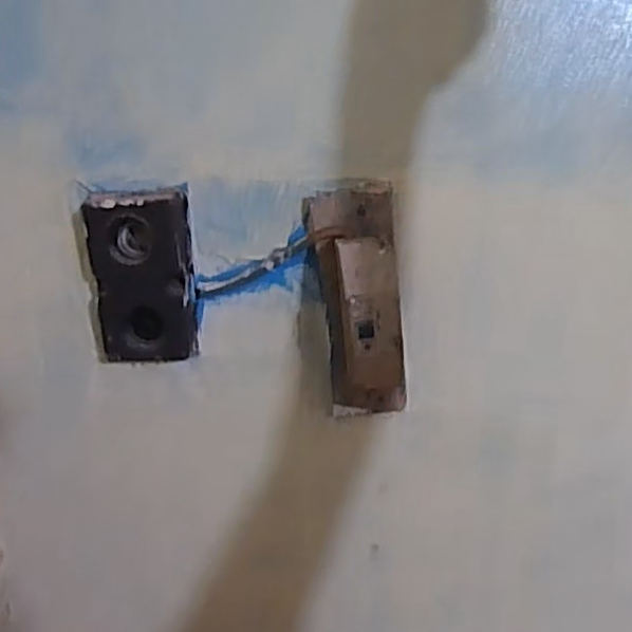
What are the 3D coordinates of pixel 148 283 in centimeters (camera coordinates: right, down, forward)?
(-13.4, -2.6, 54.4)

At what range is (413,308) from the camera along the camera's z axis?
1.880ft

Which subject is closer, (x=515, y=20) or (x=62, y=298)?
(x=515, y=20)

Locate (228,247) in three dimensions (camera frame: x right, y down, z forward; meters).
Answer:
(-0.073, -0.057, 0.568)

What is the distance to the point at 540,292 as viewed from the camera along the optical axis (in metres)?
0.574

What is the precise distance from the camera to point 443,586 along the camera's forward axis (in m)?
0.645

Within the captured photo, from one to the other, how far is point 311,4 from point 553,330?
329 millimetres

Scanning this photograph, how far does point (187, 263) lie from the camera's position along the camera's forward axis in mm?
561

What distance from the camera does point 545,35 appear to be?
0.514m

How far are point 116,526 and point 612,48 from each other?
579 mm

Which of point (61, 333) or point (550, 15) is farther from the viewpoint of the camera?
point (61, 333)

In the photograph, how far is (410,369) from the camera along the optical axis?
1.913ft

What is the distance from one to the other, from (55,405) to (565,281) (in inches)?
18.09

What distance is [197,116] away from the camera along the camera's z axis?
1.787 feet

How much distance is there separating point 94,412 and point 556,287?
41.9 centimetres

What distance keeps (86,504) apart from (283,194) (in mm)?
336

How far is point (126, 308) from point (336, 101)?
0.777ft

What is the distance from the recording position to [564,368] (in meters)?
0.578

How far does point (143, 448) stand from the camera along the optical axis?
0.613 metres

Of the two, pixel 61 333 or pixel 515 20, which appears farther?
pixel 61 333

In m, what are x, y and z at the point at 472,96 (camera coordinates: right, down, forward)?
(0.124, -0.173, 0.534)
